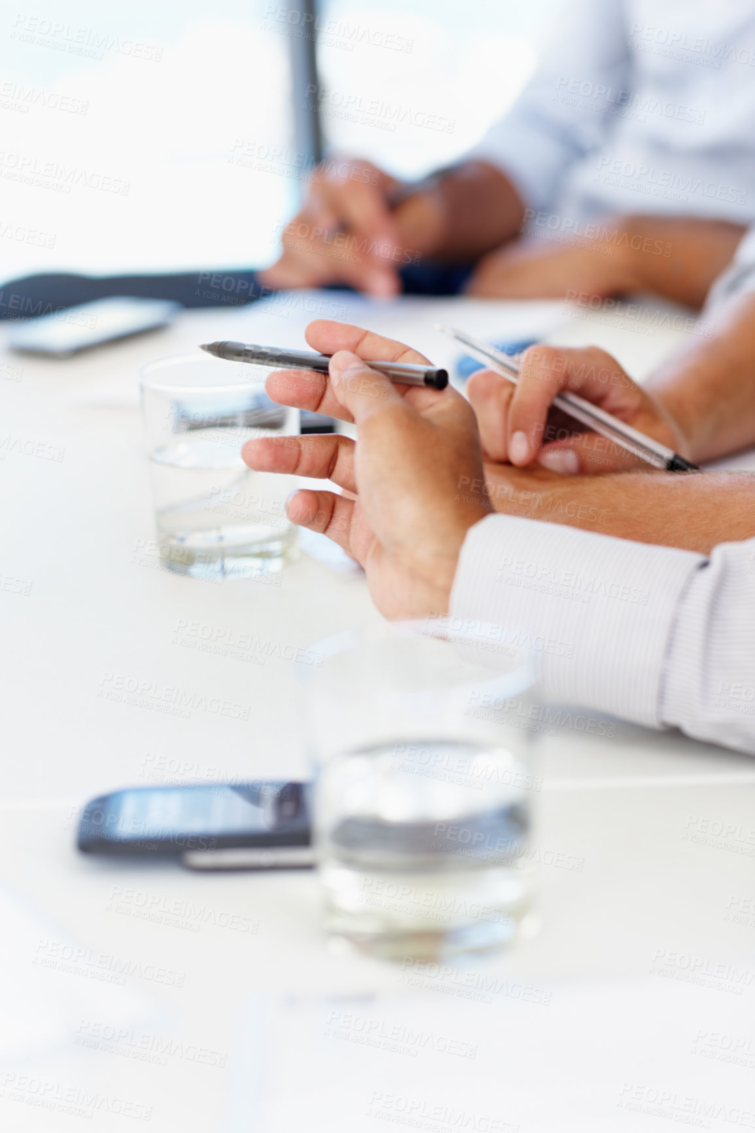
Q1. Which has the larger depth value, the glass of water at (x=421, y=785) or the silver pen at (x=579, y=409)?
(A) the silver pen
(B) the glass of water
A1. A

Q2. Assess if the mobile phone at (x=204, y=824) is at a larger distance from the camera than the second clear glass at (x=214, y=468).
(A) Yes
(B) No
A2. B

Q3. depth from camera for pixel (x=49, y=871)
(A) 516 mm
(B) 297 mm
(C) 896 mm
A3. A

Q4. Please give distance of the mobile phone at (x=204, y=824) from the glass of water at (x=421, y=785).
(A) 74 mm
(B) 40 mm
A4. A

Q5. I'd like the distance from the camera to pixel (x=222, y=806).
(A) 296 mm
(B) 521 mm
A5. B

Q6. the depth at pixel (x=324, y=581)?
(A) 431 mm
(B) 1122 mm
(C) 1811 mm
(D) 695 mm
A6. D

